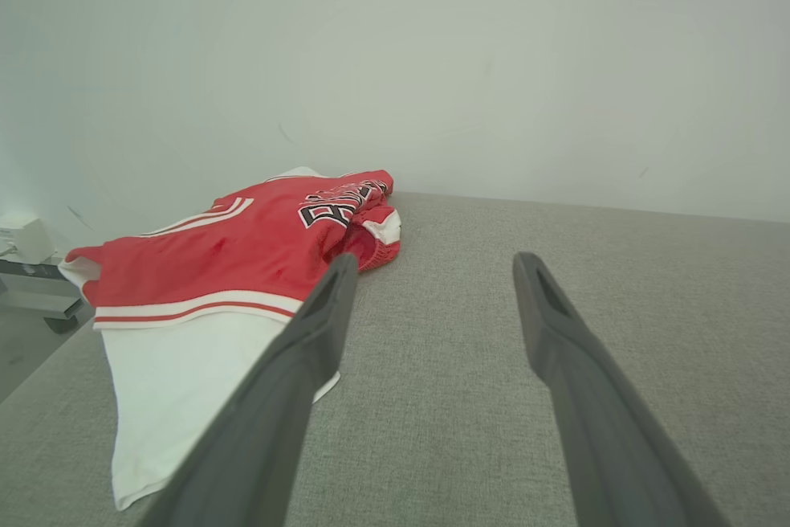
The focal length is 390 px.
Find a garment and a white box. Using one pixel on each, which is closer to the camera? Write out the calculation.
Garment: at (221, 269), depth ≈ 30.5 cm
White box: at (17, 236), depth ≈ 75.9 cm
Comparison: 30.5 < 75.9
Closer: garment
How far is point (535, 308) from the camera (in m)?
0.09
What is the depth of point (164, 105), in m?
0.64
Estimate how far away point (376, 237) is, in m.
0.34
